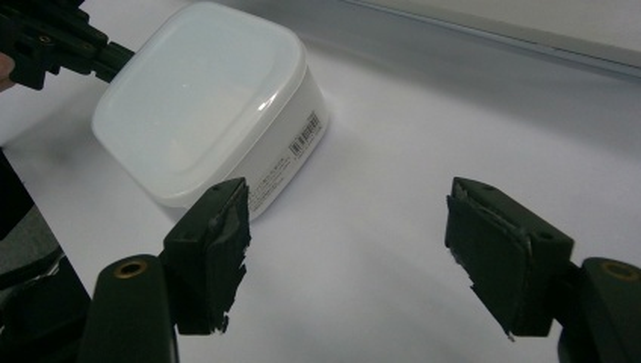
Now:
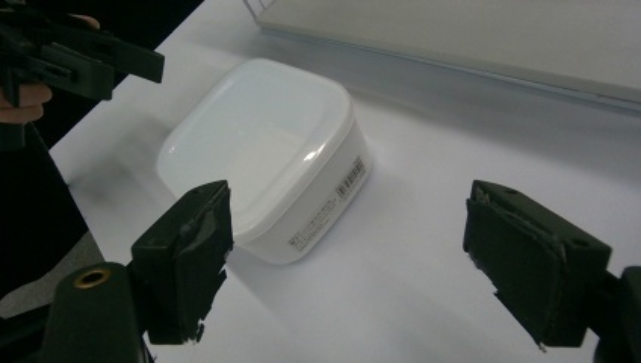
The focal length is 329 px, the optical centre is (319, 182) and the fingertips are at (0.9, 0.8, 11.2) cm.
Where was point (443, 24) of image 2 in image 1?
out of view
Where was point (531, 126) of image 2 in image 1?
[489, 82]
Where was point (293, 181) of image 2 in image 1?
[242, 137]
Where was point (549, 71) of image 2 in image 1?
[510, 22]
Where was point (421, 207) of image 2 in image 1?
[378, 166]
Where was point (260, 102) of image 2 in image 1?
[206, 50]
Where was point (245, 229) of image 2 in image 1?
[193, 187]
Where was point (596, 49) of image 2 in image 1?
out of view
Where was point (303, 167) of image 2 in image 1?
[251, 121]
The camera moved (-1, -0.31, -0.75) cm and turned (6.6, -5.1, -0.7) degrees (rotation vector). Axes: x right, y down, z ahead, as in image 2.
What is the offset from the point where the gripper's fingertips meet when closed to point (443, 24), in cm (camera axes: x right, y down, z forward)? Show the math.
Same point in image 1: out of view, so can't triangulate
Estimated depth ≈ 25.6 cm
Right of the camera ≈ 9.8 cm
Down from the camera ≈ -12.4 cm
Offset = (right, down, depth) − fingertips = (9.8, -12.4, 25.6) − (0.9, 0.8, 11.2) = (8.9, -13.2, 14.4) cm
Between the fingers? no
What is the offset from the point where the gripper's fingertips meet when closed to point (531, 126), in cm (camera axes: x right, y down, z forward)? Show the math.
Same point in image 1: (489, 82)
Lens distortion: small
Without the rotation = (489, 82) rotated by (-6.6, 5.1, 0.7) degrees = (524, 120)
Disparity in x = 524 − 531 = -7 px, too small to triangulate
Estimated depth ≈ 19.9 cm
Right of the camera ≈ 13.0 cm
Down from the camera ≈ -3.4 cm
Offset = (right, down, depth) − fingertips = (13.0, -3.4, 19.9) − (0.9, 0.8, 11.2) = (12.1, -4.2, 8.7) cm
Between the fingers? no
